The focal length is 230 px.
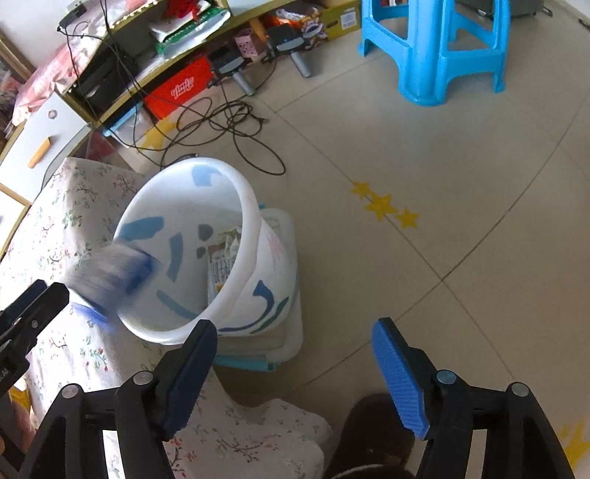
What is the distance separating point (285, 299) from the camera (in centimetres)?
30.9

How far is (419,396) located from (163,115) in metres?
0.948

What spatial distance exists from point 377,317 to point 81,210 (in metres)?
0.506

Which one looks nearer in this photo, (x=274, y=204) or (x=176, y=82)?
(x=274, y=204)

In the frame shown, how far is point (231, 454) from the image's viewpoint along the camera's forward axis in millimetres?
184

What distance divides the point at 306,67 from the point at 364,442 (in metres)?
0.879

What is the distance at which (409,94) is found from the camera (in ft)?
1.687

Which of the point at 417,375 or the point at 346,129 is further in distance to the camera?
the point at 346,129

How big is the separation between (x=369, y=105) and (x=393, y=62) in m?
0.255

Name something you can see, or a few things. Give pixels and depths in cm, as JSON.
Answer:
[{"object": "bin", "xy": [250, 221], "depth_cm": 20.2}]

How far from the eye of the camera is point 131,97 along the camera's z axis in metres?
0.565

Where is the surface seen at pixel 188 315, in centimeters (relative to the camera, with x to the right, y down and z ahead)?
(-13.8, 9.0, 30.3)

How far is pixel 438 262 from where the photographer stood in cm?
41.1

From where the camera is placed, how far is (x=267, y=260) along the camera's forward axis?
241 mm

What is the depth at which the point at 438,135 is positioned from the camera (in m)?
0.487

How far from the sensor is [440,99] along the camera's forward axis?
1.596 feet

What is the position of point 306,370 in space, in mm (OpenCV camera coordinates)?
(22, 219, 411)

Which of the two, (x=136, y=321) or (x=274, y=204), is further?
(x=274, y=204)
